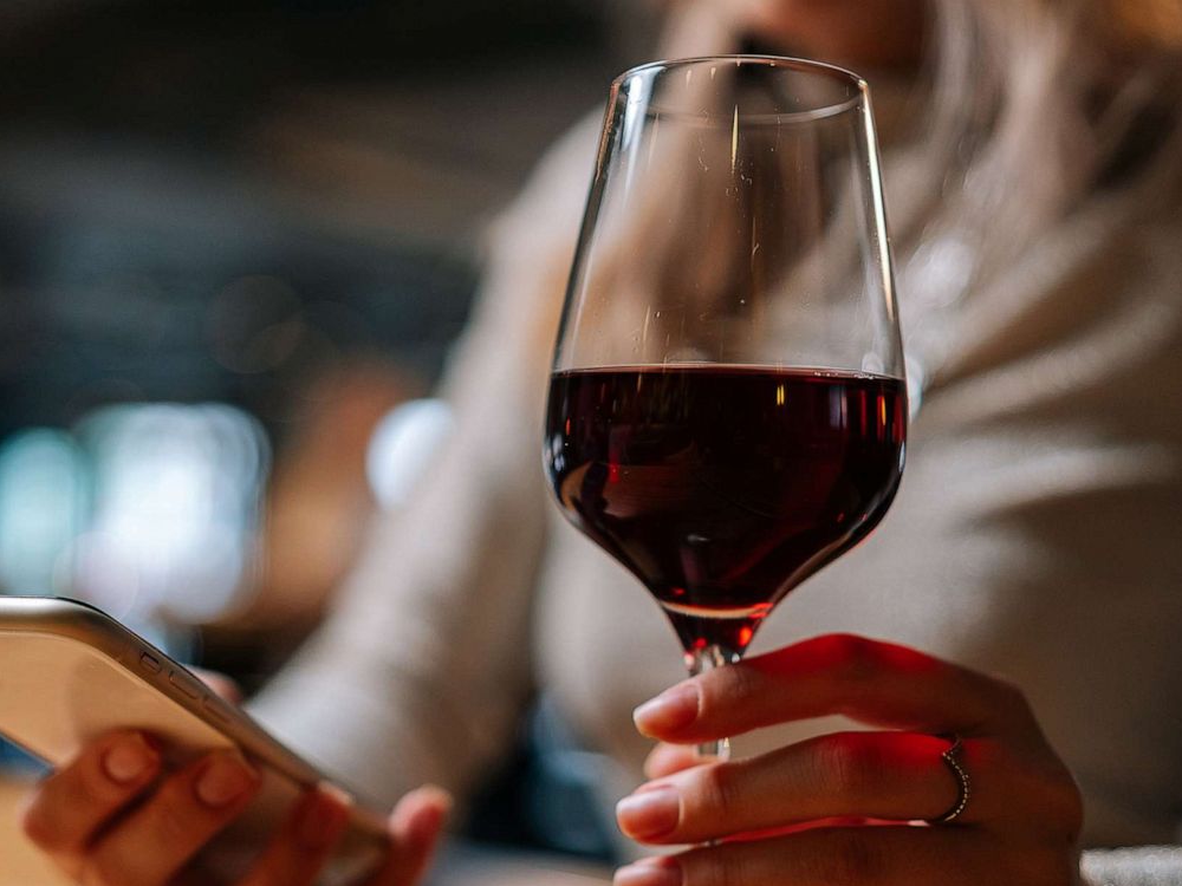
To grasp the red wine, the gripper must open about 8.0 centimeters.
